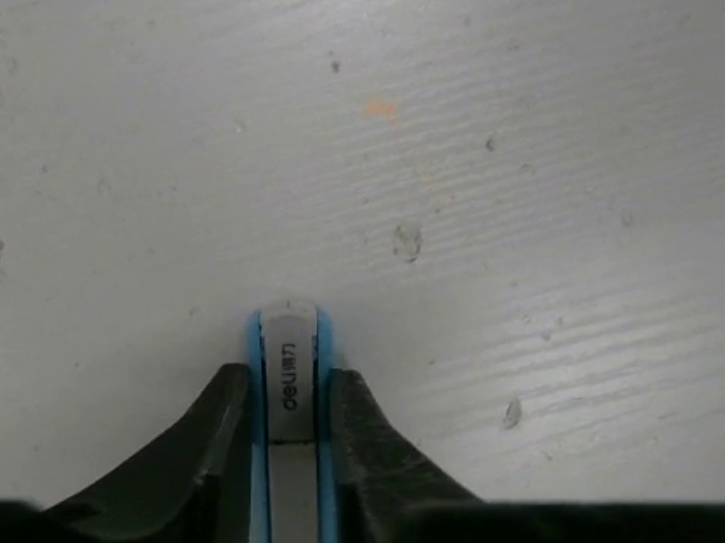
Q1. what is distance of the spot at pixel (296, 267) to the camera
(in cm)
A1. 14.4

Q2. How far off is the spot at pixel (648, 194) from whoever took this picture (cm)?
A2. 14.5

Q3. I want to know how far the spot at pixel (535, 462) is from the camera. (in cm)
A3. 15.4

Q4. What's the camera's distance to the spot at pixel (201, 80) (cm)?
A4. 13.7

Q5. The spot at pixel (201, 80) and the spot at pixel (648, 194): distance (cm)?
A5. 9.5

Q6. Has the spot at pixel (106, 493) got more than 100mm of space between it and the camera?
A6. no

